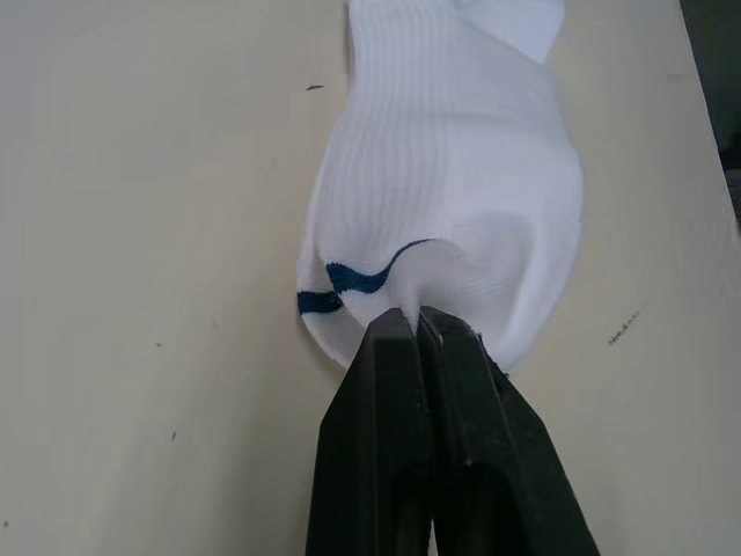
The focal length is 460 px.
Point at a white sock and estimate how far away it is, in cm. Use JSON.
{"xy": [446, 203], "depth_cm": 12.2}
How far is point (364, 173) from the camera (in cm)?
13.3
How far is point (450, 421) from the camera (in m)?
0.06
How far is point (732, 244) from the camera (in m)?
0.15
